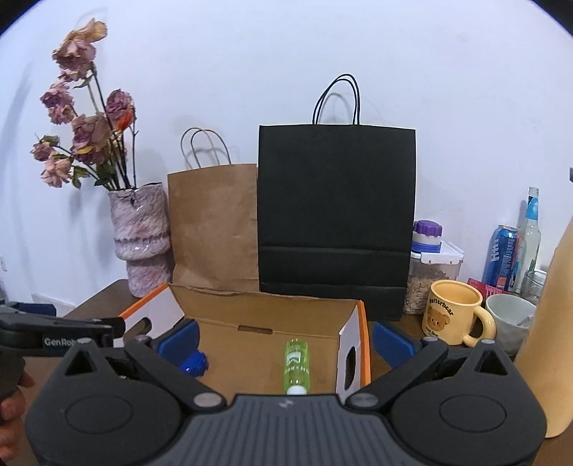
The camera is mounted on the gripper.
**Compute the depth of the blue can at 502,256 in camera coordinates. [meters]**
About 0.441 metres.

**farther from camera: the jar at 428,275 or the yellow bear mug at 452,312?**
The jar.

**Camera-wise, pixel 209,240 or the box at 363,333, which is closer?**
The box at 363,333.

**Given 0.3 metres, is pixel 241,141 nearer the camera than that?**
No.

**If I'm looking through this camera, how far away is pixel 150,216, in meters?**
About 0.483 metres.

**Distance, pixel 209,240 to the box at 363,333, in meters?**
About 0.339 metres.

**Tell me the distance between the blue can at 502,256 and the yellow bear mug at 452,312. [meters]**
About 0.254 metres.

